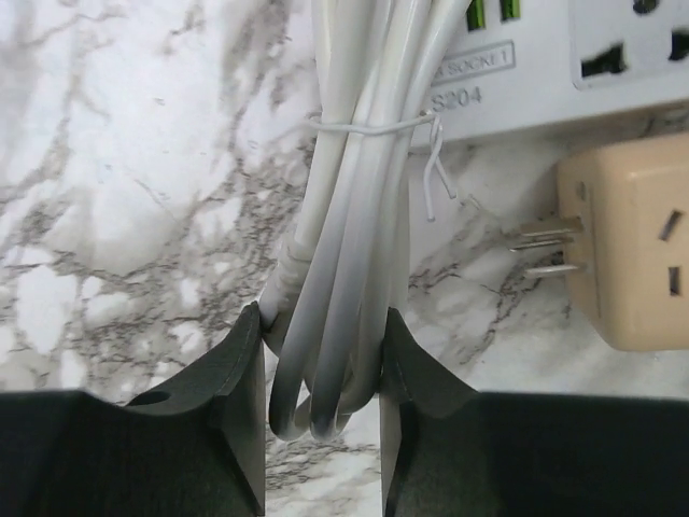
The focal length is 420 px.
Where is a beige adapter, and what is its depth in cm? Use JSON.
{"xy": [620, 228], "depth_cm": 10.7}
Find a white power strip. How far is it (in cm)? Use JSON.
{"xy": [565, 64], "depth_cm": 11.6}
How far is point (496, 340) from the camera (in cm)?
17.7
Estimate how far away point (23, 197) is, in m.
0.225
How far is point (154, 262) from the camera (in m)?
0.212
